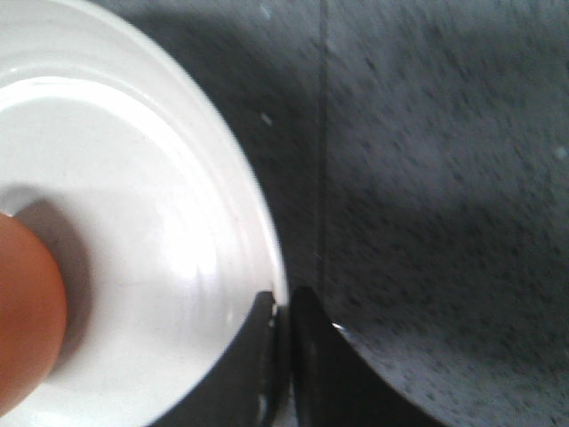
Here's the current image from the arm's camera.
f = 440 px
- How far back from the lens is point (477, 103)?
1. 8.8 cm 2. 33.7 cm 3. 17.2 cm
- 3
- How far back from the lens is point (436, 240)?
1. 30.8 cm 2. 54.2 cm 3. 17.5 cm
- 3
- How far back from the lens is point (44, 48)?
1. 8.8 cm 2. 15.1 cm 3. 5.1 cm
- 2
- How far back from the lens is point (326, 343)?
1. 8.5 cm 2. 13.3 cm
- 1
